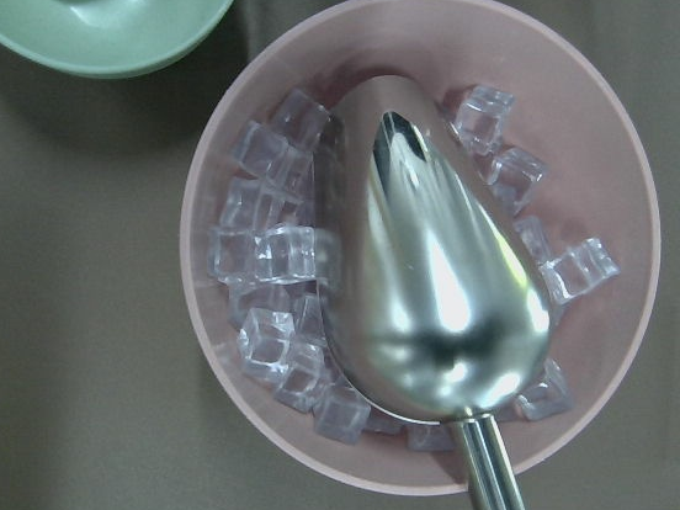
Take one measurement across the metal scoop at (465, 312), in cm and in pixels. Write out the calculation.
True size ≈ 8.7 cm
Opposite edges: (354, 385), (535, 268)
Apparent size = √((535 − 354)² + (385 − 268)²) = 216 px
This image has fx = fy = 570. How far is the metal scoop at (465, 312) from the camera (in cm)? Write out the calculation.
Depth = focal length × true size / apparent size = 570 × 8.7 / 216 = 23.0 cm
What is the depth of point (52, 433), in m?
0.297
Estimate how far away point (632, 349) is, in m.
0.241
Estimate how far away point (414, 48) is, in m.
0.254
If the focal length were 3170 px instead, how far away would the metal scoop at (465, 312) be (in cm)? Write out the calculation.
Depth = focal length × true size / apparent size = 3170 × 8.7 / 216 = 127.7 cm
